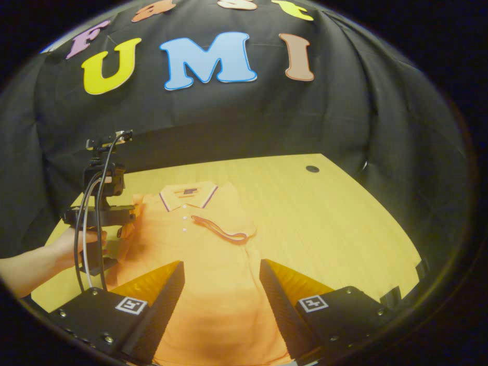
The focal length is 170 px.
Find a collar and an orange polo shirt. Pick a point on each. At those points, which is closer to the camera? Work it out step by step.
Collar: at (201, 190), depth ≈ 47.7 cm
Orange polo shirt: at (191, 228), depth ≈ 36.5 cm
Comparison: 36.5 < 47.7
Answer: orange polo shirt
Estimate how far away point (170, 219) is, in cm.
39.0
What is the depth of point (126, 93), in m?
0.467
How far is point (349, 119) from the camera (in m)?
0.524
